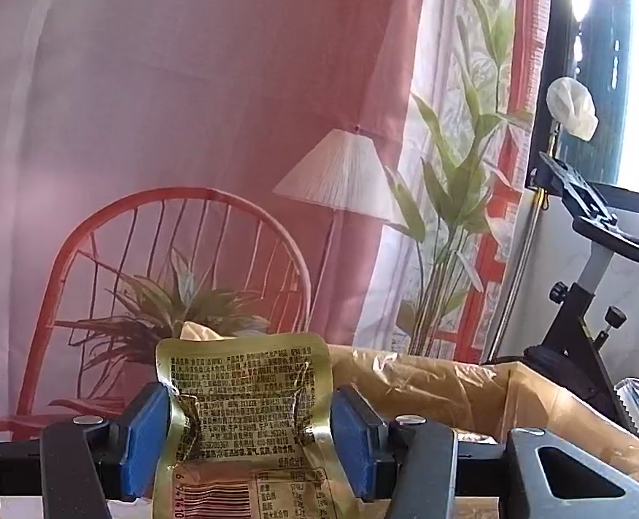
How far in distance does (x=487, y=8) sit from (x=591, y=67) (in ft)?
3.213

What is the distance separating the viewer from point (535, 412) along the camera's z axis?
411 millimetres

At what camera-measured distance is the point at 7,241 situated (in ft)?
1.845

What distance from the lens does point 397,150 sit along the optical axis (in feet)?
2.860

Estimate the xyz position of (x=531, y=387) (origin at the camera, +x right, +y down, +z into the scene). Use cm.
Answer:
(18.1, 10.6, 42.8)

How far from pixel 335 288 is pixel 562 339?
27.87 inches

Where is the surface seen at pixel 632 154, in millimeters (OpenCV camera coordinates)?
(1020, -334, 1531)

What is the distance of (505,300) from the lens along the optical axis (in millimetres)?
1602

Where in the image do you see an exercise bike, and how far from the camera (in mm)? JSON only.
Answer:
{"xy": [575, 320], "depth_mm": 1215}

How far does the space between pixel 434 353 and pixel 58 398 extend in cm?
69.6

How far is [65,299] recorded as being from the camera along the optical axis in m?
0.620

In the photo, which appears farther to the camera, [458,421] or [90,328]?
[90,328]

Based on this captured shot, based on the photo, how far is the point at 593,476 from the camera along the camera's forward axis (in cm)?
7.8

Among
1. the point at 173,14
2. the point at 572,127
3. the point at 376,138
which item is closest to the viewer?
the point at 173,14

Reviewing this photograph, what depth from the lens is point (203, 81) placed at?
662mm

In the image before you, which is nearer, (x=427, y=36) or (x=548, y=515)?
(x=548, y=515)

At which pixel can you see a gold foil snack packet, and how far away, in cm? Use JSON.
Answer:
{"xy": [250, 431], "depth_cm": 13.6}

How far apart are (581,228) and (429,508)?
44.47 inches

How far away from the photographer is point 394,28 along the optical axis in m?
0.819
